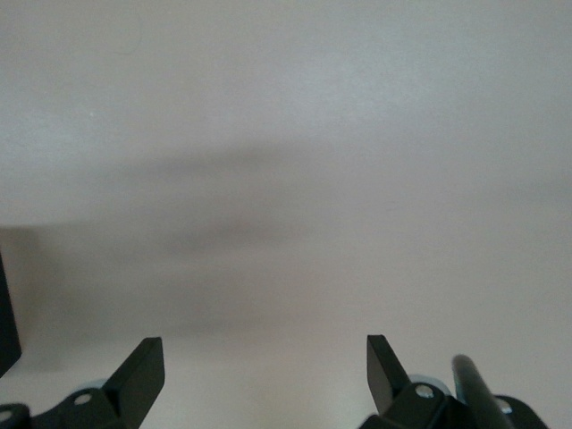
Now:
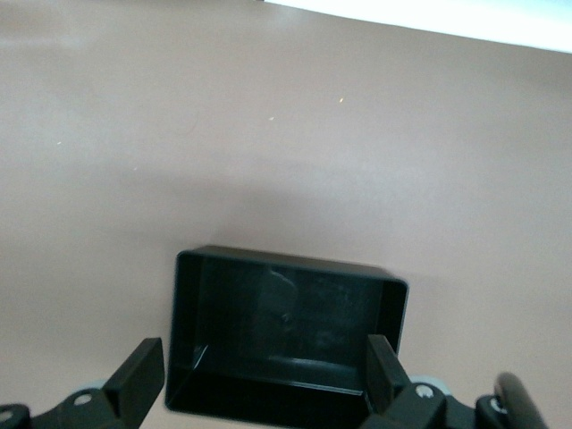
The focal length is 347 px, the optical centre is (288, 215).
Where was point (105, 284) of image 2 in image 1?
[114, 256]
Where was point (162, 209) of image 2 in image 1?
[144, 153]
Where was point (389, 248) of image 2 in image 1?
[420, 115]
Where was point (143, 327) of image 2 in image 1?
[172, 288]
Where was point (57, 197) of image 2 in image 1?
[23, 177]
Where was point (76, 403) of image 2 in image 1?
on the gripper
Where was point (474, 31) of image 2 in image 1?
out of view
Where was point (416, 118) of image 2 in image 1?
out of view
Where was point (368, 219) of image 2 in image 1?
[387, 87]
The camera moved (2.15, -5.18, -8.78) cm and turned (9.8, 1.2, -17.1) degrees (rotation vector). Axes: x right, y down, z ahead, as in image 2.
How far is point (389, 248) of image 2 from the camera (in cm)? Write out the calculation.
In image 1: (420, 115)
Lens distortion: small
Without the rotation = (420, 115) rotated by (-9.8, -1.2, 17.1) degrees = (423, 217)
Disparity in x = 423 - 389 = 34 px
Pixels from centre = 423 - 288 = 135 px
Depth = (focal length * move right - pixels from centre * move ahead) / disparity = (347 * 2.15 - 135 * (-8.78)) / 34 = (746.05 - (-1185.3)) / 34 = 1931.35 / 34 = 56.8 cm
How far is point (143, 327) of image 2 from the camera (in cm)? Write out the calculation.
In image 1: (172, 288)
Lens distortion: small
Without the rotation = (172, 288) rotated by (-9.8, -1.2, 17.1) degrees = (132, 311)
Disparity in y = 311 - 327 = -16 px
Pixels from centre = 311 - 215 = 96 px
Depth = (focal length * move down - pixels from centre * move ahead) / disparity = (347 * (-5.18) - 96 * (-8.78)) / (-16) = (-1797.46 - (-842.88)) / (-16) = -954.58 / (-16) = 59.7 cm
